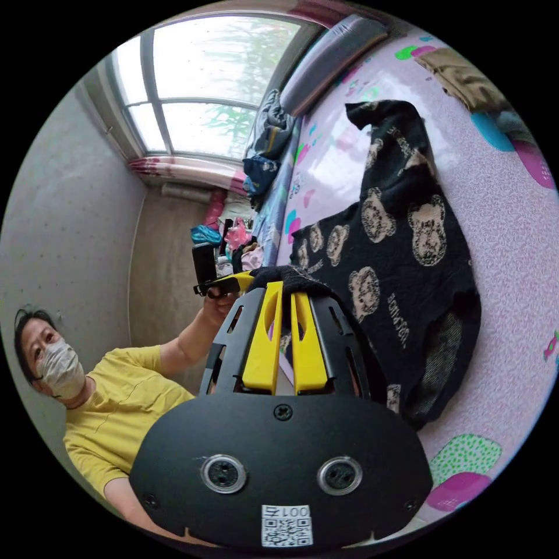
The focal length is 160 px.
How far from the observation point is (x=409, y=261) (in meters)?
0.257

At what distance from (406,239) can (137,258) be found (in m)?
4.273

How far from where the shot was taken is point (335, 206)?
52.3cm

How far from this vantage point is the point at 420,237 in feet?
0.774

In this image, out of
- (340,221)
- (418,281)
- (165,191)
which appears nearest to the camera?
(418,281)

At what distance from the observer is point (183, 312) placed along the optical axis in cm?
320.1

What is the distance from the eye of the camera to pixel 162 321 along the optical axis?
3090mm

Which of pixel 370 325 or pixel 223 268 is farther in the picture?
pixel 223 268

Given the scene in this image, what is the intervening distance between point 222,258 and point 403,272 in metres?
2.257

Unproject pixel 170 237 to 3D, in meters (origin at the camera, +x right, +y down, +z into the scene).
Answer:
(-2.295, -0.986, 3.010)

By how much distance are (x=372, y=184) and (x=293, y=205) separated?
24.93 inches

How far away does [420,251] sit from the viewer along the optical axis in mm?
235

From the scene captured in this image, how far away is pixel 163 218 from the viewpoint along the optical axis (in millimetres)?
2919

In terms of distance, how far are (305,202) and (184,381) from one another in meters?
4.053

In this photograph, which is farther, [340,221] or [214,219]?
[214,219]

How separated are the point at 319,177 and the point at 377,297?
23.91 inches

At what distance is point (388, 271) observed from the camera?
306mm

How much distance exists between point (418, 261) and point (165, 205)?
417.2cm

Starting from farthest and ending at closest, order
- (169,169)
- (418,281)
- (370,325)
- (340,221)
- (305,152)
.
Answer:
(169,169) → (305,152) → (340,221) → (370,325) → (418,281)

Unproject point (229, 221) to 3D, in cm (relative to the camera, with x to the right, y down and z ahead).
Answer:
(-69.8, -89.0, 221.8)

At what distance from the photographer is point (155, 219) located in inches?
112.80

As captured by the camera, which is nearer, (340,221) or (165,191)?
(340,221)

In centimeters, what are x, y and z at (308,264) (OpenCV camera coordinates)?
(12.2, -7.6, 65.6)
